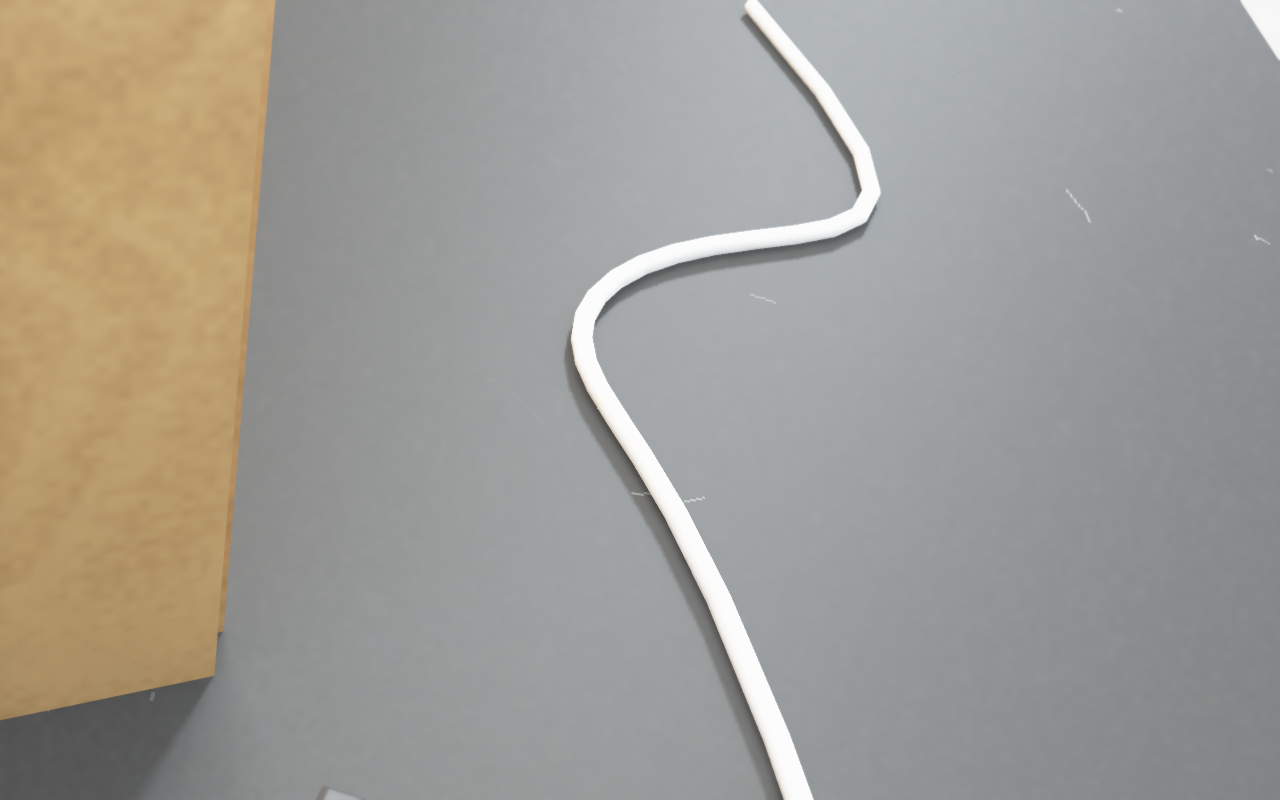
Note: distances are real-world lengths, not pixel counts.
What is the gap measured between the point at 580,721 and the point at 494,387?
0.076m

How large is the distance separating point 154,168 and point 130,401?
0.105ft

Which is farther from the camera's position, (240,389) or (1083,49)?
(1083,49)

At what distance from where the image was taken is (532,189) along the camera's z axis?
36.0cm

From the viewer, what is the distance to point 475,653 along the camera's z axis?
10.06 inches

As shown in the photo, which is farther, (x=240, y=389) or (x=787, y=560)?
(x=787, y=560)

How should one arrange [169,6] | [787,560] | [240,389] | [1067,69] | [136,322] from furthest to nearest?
[1067,69], [787,560], [240,389], [136,322], [169,6]

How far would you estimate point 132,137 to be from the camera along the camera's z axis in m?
0.183

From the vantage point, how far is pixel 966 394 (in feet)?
1.095

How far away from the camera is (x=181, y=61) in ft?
0.592

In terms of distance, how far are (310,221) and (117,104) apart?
0.507ft

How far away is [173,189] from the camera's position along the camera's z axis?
0.190 meters

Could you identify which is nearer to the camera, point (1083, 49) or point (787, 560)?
point (787, 560)

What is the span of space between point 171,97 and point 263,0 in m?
0.014

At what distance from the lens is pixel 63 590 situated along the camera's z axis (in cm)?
22.0

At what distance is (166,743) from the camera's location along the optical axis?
0.231 m

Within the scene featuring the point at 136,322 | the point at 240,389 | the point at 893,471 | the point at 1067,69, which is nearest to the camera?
the point at 136,322

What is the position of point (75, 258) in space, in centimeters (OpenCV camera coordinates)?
(-6.1, -1.5, 19.0)

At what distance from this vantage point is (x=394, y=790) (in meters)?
0.233

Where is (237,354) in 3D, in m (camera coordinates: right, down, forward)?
(-0.048, -0.005, 0.208)

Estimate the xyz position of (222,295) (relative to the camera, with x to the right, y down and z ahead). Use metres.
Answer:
(-0.048, -0.012, 0.202)

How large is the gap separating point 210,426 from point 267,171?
0.142m

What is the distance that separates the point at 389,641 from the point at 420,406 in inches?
2.18
